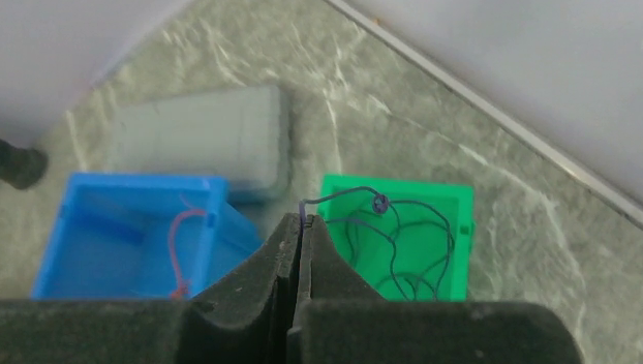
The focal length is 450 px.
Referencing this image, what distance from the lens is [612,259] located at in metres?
0.375

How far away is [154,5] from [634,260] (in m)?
0.592

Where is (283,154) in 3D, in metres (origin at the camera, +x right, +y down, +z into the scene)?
(-0.038, -0.028, 0.448)

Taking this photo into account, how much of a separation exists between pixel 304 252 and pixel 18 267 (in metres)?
0.534

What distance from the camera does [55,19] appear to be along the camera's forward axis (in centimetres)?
49.8

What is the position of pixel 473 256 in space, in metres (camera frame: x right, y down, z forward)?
(0.136, 0.066, 0.402)

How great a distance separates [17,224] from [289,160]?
13.45 inches

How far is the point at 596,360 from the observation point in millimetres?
354

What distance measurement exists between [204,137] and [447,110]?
0.815 ft

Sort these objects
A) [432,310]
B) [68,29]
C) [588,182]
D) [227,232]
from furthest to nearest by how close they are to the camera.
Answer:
[68,29]
[588,182]
[227,232]
[432,310]

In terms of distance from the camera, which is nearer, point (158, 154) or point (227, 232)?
point (227, 232)

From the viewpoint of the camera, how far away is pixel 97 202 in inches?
16.27

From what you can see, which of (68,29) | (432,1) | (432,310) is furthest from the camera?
(68,29)

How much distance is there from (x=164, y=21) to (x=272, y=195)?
316 mm

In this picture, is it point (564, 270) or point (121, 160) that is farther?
point (121, 160)

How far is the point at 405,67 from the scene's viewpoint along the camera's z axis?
0.482 meters

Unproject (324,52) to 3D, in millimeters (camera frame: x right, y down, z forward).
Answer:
(3, -150, 514)

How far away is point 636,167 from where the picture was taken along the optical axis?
0.392 meters

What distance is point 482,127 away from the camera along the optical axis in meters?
0.441

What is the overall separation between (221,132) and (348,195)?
156mm

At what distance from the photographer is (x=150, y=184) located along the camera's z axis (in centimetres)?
37.0

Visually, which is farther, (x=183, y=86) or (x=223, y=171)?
(x=183, y=86)

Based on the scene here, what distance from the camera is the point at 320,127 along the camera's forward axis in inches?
18.94
